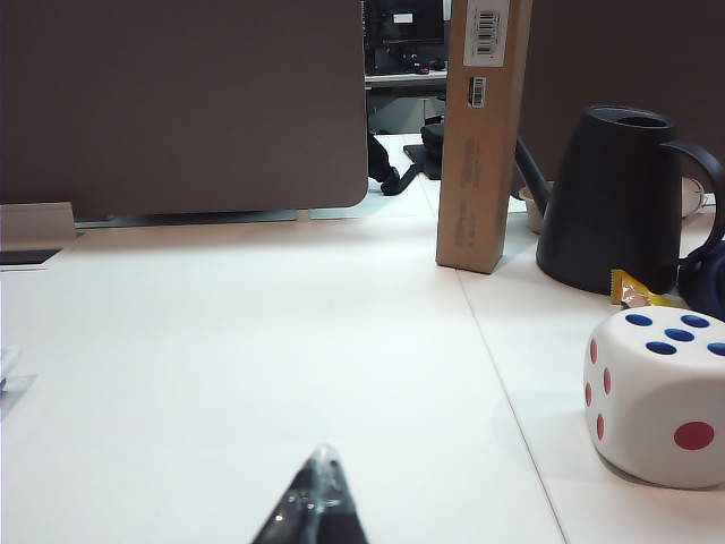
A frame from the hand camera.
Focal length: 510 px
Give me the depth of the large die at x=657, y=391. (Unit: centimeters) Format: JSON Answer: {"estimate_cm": 28.8}
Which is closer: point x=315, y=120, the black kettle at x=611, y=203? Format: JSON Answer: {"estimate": "black kettle at x=611, y=203"}
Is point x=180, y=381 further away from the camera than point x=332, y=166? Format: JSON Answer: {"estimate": false}
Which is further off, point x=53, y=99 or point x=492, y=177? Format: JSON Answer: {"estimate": "point x=53, y=99"}
